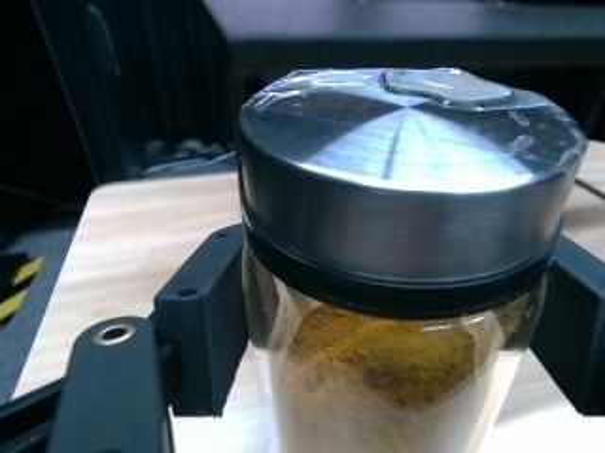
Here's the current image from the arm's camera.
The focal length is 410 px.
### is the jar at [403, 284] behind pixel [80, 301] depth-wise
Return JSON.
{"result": false}

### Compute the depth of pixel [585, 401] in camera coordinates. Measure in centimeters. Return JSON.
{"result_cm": 7.0}

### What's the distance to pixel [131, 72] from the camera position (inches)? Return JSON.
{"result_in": 77.1}

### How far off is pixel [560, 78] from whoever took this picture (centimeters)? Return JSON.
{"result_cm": 142.1}

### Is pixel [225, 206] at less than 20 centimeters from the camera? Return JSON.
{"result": false}

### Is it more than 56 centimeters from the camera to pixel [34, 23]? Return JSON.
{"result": true}

